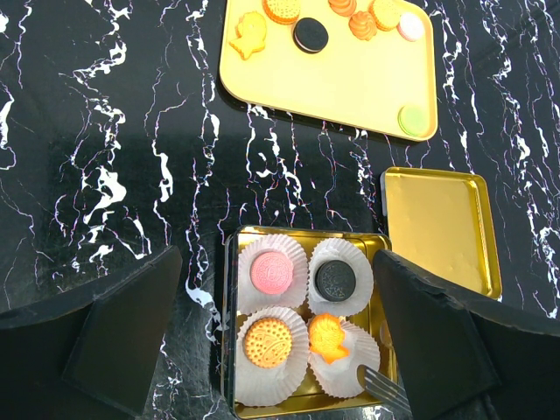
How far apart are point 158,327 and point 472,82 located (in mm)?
597

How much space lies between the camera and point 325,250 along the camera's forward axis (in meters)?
0.378

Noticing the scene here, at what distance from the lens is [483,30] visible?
1.878ft

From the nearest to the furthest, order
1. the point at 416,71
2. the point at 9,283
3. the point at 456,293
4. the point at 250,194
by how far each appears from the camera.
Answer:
the point at 456,293
the point at 9,283
the point at 250,194
the point at 416,71

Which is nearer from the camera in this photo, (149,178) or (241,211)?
(149,178)

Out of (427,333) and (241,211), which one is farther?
(241,211)

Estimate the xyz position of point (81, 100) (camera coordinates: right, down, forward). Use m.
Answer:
(-0.202, -0.115, 0.343)

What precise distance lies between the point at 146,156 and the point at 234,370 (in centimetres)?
22.7

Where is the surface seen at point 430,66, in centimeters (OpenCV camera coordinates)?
(22.2, -21.9, 50.2)

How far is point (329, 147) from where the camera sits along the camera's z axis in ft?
1.403

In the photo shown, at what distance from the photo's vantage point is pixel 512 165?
53.2 cm

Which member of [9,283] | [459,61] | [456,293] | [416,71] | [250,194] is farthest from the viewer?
[459,61]

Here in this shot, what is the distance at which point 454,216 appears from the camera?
47.1 cm

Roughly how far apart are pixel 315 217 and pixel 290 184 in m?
0.049

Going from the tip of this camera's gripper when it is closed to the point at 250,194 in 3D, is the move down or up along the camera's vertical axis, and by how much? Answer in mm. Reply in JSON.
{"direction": "up", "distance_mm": 40}

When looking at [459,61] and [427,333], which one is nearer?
[427,333]

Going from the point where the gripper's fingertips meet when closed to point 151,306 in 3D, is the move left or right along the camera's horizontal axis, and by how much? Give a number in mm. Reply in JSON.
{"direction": "left", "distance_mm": 43}

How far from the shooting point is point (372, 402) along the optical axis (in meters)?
0.342

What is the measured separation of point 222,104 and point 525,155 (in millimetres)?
489

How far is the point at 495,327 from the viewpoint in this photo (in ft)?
0.224

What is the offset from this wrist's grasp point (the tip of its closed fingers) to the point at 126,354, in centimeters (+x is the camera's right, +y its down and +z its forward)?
(-4.4, 2.2, -4.9)

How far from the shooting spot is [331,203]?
0.413 meters

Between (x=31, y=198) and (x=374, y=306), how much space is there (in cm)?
36.3

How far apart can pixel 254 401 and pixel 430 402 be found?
0.267 metres

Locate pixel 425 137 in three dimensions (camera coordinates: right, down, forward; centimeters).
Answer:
(19.7, -10.3, 46.4)

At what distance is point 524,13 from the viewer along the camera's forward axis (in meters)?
0.620

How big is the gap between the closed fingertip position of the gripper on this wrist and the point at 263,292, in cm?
21.5
